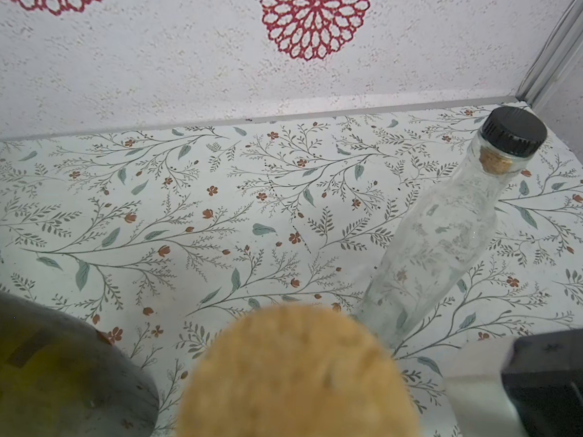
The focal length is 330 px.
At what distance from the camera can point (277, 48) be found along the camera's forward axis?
527mm

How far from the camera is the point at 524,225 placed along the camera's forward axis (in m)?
0.468

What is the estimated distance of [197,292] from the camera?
0.396 meters

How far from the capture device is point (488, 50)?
60.4 centimetres

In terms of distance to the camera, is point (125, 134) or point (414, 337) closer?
point (414, 337)

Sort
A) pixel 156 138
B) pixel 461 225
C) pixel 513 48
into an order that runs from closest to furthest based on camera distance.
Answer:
pixel 461 225, pixel 156 138, pixel 513 48

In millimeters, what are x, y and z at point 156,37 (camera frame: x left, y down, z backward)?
(205, -259, -478)

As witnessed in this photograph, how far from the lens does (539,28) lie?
587mm

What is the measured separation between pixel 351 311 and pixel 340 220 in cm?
12.0

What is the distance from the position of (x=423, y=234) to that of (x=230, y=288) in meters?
0.238

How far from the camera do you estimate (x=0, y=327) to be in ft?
0.566

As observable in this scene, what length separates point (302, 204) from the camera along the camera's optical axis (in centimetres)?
47.1

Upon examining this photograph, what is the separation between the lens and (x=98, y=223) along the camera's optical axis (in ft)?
1.444

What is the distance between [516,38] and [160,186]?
68.2 cm

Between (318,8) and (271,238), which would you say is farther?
(318,8)

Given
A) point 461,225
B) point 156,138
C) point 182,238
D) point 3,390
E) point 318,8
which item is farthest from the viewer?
point 156,138

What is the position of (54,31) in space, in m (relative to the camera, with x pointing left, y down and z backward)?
(0.337, -0.251, -0.446)

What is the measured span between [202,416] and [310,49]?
0.565m

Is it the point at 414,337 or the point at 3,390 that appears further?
the point at 414,337

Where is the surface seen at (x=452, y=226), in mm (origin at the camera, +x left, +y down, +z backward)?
(-114, 4, -234)

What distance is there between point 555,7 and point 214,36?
1.957 feet

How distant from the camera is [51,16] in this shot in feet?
1.411

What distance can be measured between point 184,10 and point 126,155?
8.78 inches
